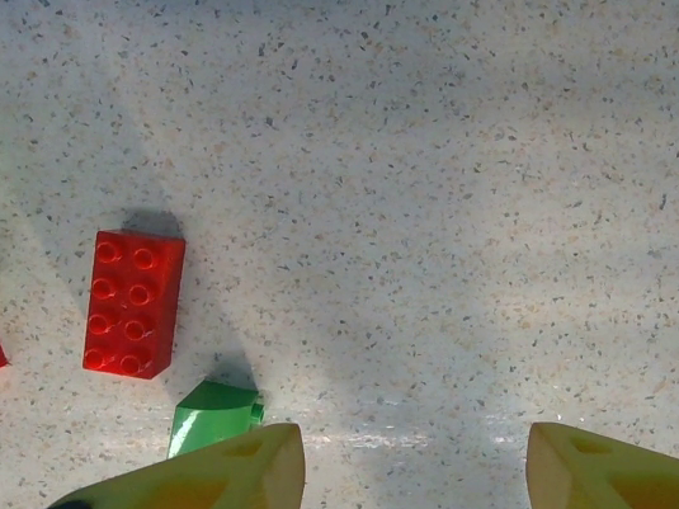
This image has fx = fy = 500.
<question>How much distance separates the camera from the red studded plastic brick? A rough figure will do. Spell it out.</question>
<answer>Eight inches</answer>
